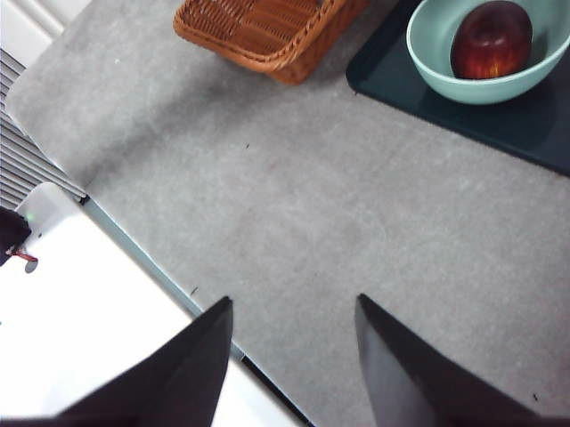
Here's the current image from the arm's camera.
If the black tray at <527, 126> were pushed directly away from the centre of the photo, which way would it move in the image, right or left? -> right
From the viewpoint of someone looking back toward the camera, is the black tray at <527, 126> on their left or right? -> left
